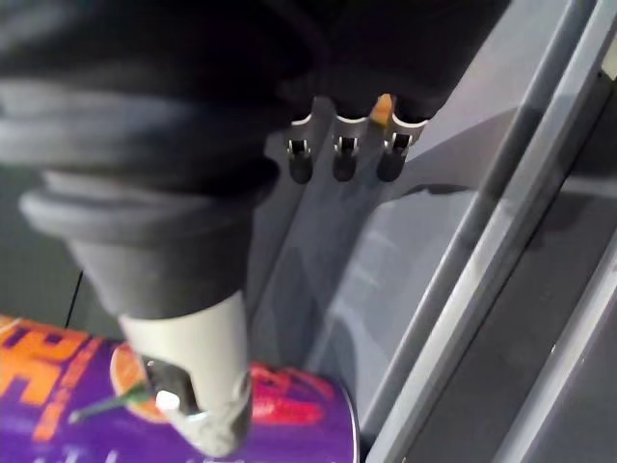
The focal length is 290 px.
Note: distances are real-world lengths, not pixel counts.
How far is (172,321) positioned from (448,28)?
0.086m

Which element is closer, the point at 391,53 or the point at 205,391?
the point at 391,53

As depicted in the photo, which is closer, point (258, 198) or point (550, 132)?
point (258, 198)

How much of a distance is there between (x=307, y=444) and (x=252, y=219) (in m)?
0.124

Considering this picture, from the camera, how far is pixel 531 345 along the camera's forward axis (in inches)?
5.05

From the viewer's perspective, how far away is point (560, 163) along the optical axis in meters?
0.121

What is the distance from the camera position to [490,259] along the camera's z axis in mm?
124

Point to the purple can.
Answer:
(58, 387)

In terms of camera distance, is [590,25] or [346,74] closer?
[346,74]

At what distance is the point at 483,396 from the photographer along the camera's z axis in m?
0.137

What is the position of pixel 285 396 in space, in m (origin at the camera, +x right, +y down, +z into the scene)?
(-0.007, 0.080, 0.152)

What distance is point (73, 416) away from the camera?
0.110m

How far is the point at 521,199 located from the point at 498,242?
19 millimetres

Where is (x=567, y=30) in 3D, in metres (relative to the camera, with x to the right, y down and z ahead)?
(0.109, -0.086, 0.115)

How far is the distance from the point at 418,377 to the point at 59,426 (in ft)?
0.482

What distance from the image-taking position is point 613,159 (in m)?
0.116

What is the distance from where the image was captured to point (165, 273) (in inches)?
2.38

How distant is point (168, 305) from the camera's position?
0.216 ft
